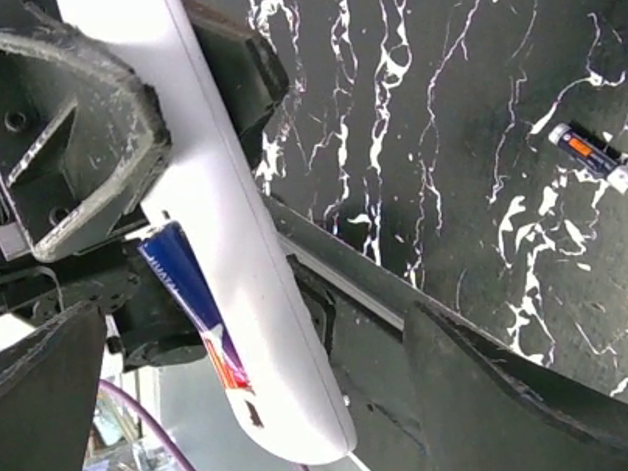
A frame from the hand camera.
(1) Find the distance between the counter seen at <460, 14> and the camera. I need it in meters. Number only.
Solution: 0.326
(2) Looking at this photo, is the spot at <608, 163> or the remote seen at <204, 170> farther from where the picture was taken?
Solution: spot at <608, 163>
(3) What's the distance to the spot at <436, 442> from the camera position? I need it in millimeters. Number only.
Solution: 127
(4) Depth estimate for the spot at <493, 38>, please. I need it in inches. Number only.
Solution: 12.3
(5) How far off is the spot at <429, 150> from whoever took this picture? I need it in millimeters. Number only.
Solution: 362
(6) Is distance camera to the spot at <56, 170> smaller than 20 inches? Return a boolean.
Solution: True
